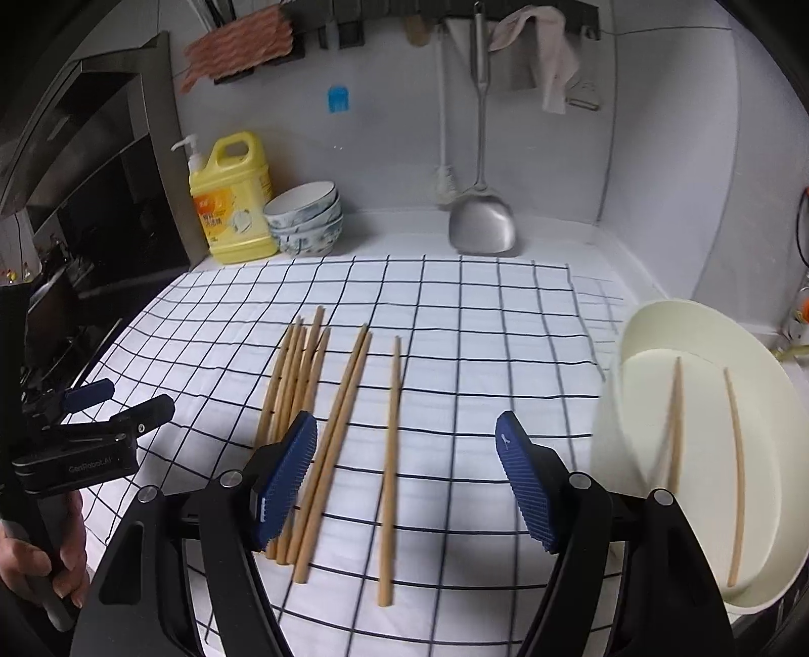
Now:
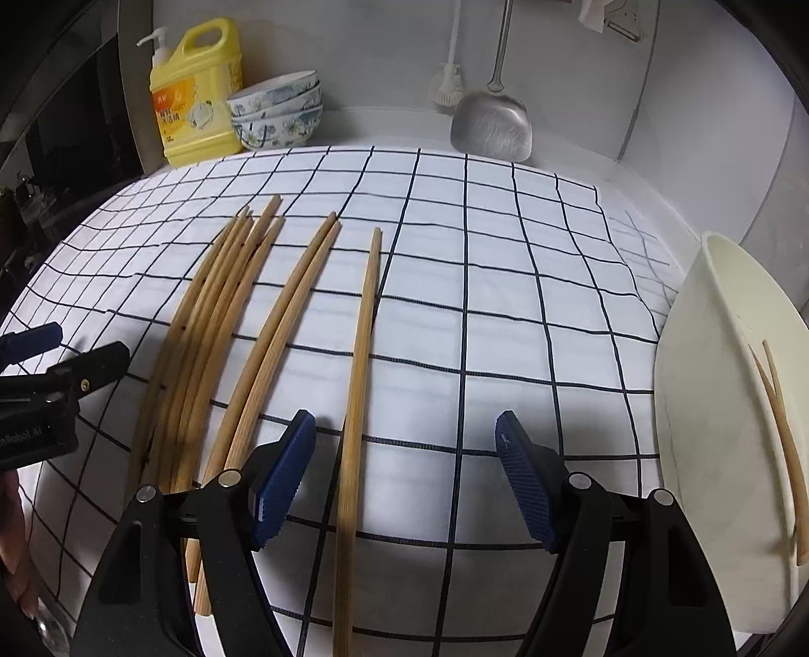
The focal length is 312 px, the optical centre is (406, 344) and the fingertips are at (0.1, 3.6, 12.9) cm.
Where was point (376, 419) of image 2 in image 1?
[404, 463]
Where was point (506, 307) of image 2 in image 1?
[485, 388]
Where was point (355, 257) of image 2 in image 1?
[384, 360]
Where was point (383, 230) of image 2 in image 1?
[401, 337]
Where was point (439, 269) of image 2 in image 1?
[440, 365]
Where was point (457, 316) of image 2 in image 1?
[452, 398]
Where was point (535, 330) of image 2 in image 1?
[505, 402]
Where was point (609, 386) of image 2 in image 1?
[557, 435]
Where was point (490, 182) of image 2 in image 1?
[479, 281]
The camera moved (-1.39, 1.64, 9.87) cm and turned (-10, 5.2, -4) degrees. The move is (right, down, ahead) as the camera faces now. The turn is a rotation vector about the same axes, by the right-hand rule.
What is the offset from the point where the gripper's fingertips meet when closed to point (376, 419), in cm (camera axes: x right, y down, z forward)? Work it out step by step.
Match in image 1: (404, 463)
Lens distortion: too large to triangulate
Depth ≈ 12.7 cm
Right of the camera = (x - centre x) × depth / focal length = (376 - 406) × 12.7 / 312 = -1.2 cm
Down from the camera = (y - centre y) × depth / focal length = (419 - 344) × 12.7 / 312 = 3.1 cm
Offset = (right, down, depth) - fingertips = (-1.2, 3.1, 12.7) - (0.1, 3.6, 12.9) = (-1.3, -0.5, -0.2) cm
Between the fingers? yes
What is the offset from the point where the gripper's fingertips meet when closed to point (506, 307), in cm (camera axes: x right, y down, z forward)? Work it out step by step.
Match in image 1: (485, 388)
Lens distortion: small
With the camera's turn undone = (485, 388) rotated by (10, -5.2, 4) degrees = (453, 337)
Parallax in x = 453 - 506 = -53 px
Pixels from centre = 453 - 406 = 47 px
Depth = (focal length × move right - pixels from centre × move ahead) / parallax = (312 × (-1.39) - 47 × 9.87) / (-53) = (-433.68 - 463.89) / (-53) = -897.57 / (-53) = 16.9 cm
Right of the camera ≈ 5.7 cm
Down from the camera ≈ -2.1 cm
Offset = (right, down, depth) - fingertips = (5.7, -2.1, 16.9) - (0.1, 3.6, 12.9) = (5.6, -5.7, 4.0) cm
Between the fingers? no
